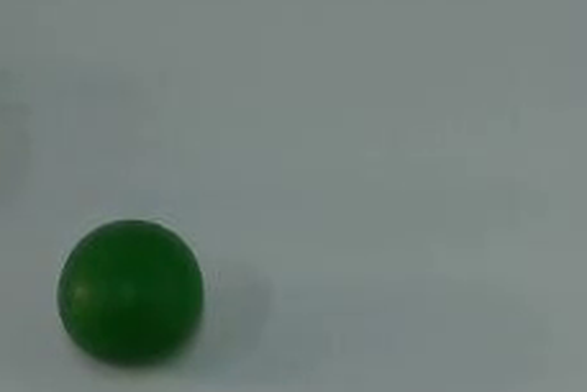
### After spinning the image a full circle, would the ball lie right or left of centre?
left

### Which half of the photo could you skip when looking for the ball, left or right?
right

